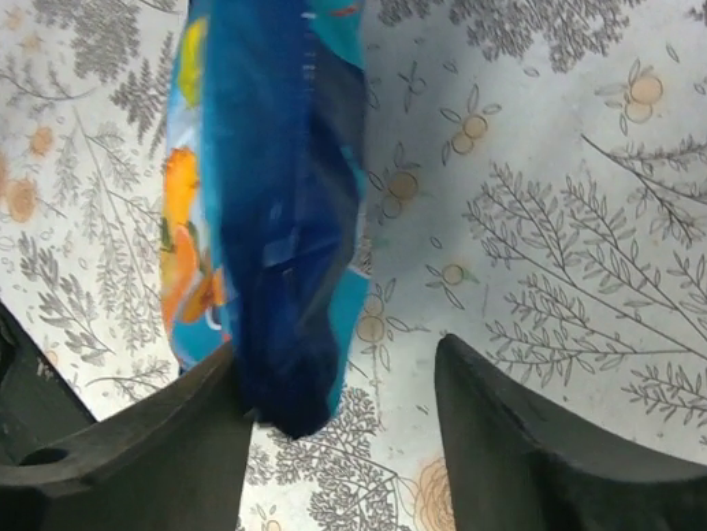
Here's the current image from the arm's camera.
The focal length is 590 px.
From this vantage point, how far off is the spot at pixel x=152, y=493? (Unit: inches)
3 in
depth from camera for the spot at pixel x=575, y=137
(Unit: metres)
0.22 m
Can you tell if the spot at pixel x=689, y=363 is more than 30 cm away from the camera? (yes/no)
no
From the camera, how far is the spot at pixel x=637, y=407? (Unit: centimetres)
20 cm
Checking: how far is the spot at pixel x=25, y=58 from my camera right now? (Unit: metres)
0.38 m
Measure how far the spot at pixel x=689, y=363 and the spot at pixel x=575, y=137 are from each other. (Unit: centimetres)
9 cm
